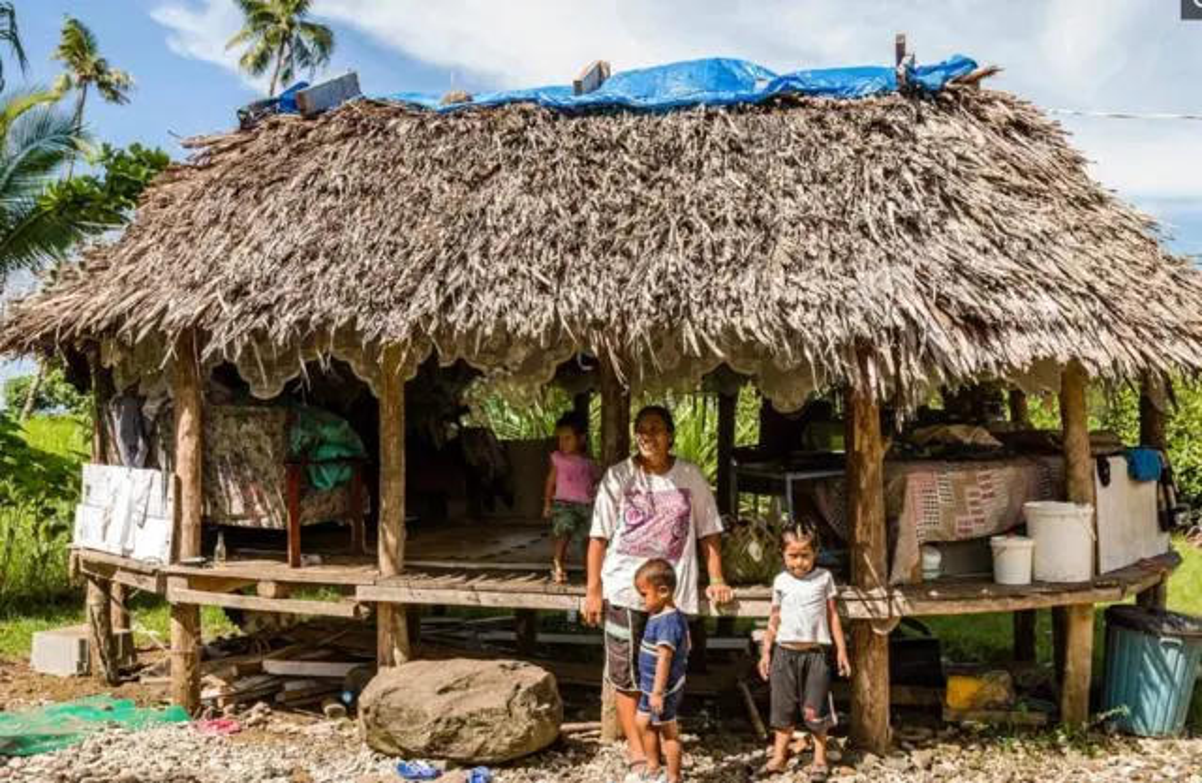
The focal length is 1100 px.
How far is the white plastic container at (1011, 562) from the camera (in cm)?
656.6
